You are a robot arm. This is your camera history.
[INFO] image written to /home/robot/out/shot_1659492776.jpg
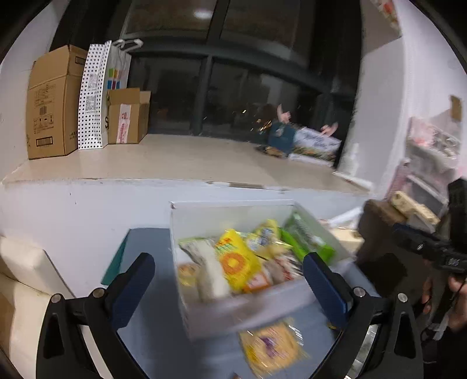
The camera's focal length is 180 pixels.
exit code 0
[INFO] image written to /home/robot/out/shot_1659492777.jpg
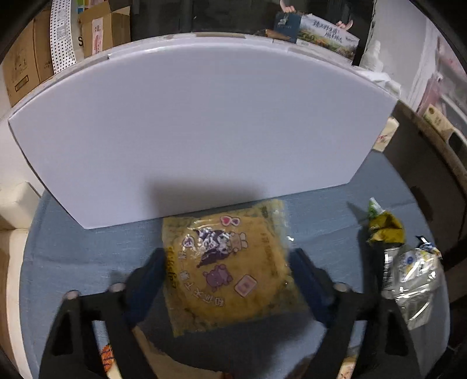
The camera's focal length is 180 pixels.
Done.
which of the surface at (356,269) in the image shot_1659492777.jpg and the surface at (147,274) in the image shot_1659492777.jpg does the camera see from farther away The surface at (356,269) in the image shot_1659492777.jpg.
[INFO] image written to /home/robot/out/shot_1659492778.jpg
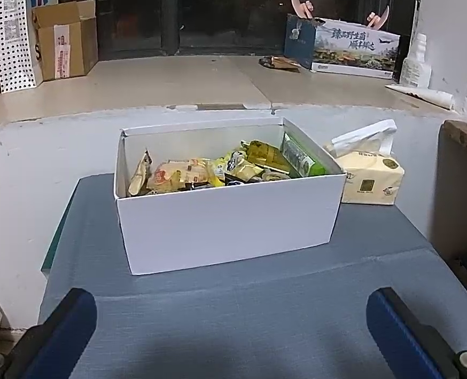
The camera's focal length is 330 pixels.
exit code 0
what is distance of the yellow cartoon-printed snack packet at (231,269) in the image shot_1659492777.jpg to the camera About 10.2 centimetres.
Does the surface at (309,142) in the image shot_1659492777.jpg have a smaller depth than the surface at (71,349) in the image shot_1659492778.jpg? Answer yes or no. No.
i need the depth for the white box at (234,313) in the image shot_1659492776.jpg About 17.9 centimetres.
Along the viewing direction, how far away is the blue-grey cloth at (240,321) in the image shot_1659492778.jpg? About 35.3 centimetres.
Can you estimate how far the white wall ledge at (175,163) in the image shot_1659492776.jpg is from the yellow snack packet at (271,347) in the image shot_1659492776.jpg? About 46.3 centimetres.
